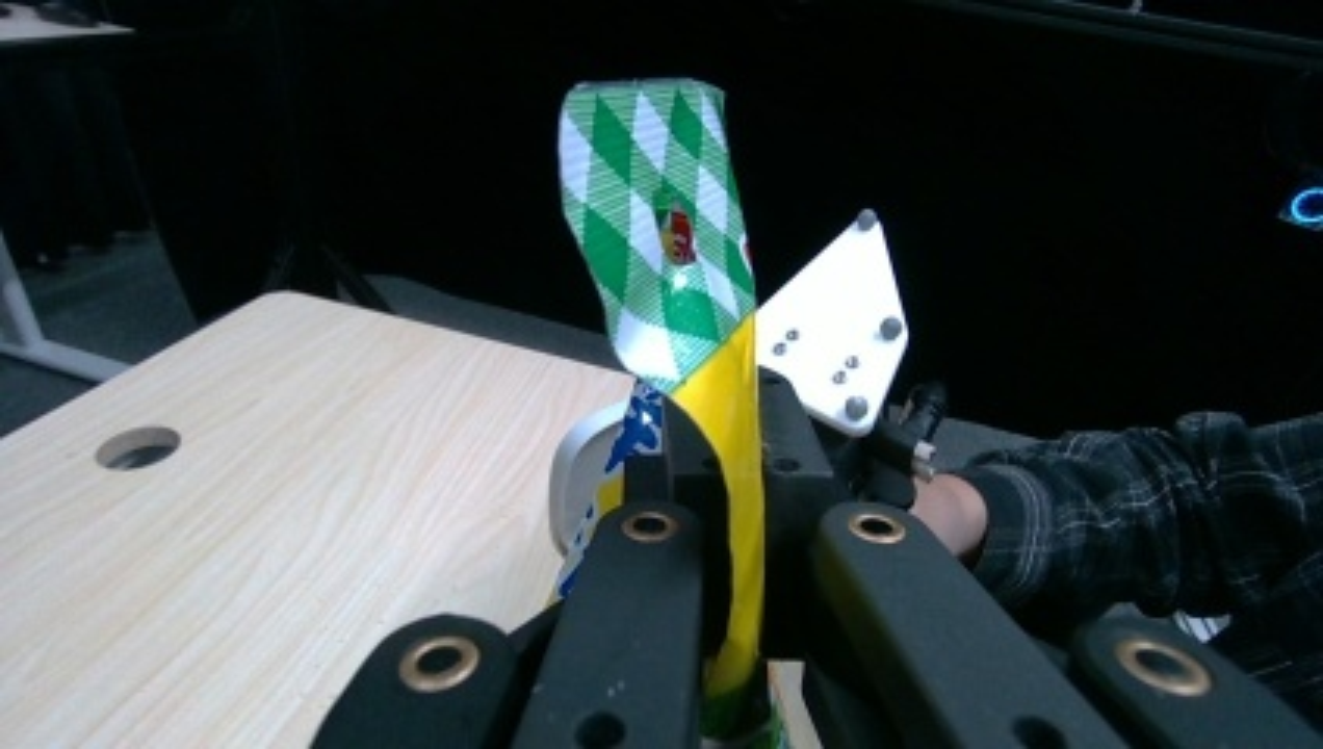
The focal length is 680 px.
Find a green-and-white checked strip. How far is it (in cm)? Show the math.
Pixel: (653, 288)
Opposite edges: (629, 83), (683, 378)
Apparent size = √((683 − 629)² + (378 − 83)²) = 300 px
Physical size ≈ 3.4 cm
Distance = focal length × physical size / apparent size = 680 × 3.4 / 300 = 7.7 cm
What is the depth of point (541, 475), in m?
0.52
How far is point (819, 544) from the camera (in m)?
0.07
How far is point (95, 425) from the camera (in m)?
0.50
